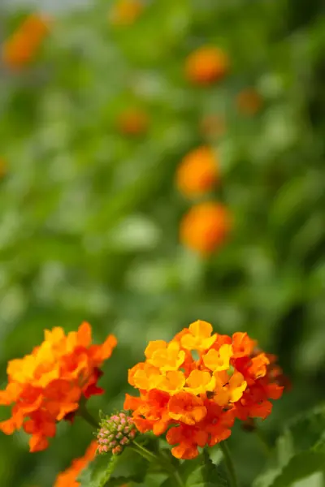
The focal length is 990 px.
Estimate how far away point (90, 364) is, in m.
0.27
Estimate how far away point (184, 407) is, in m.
0.24
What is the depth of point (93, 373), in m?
0.27
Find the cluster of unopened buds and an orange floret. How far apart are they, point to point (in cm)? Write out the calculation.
Cluster of unopened buds: at (115, 433), depth ~ 25.3 cm
Orange floret: at (201, 386), depth ~ 24.3 cm
Gap in the image plane ~ 2.6 cm
Depth gap = 25.3 - 24.3 = 1.0 cm
Straight-line distance = sqrt(gap in the image plane**2 + depth gap**2) = sqrt(2.6**2 + 1.0**2) = 2.8 cm
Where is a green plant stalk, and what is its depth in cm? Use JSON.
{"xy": [159, 462], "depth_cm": 26.9}
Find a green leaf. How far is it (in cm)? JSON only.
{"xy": [114, 470], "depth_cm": 28.0}
